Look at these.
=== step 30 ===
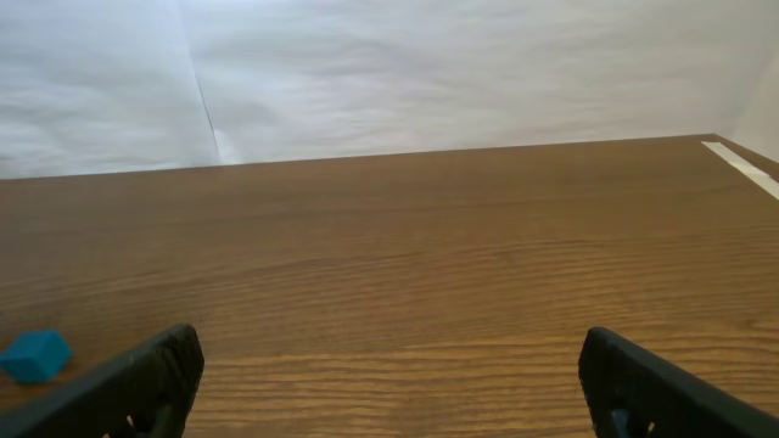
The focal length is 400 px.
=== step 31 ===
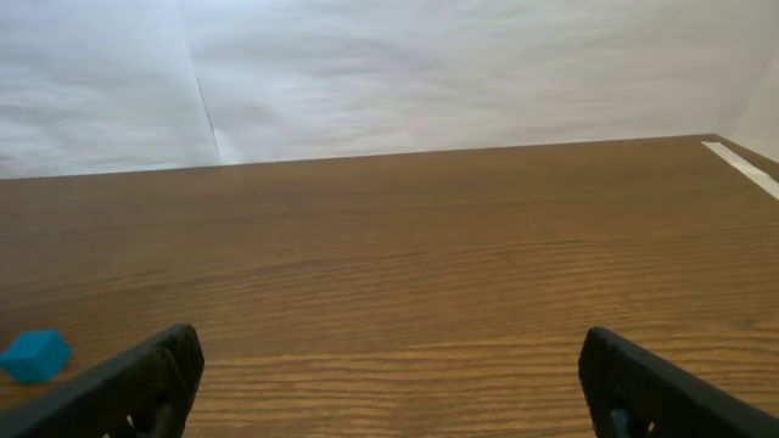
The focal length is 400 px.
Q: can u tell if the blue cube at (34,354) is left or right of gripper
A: left
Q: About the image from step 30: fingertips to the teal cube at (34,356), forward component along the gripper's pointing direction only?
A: 13.1 cm
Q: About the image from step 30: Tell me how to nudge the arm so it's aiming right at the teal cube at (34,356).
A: left by 26.2 cm; down by 14.9 cm
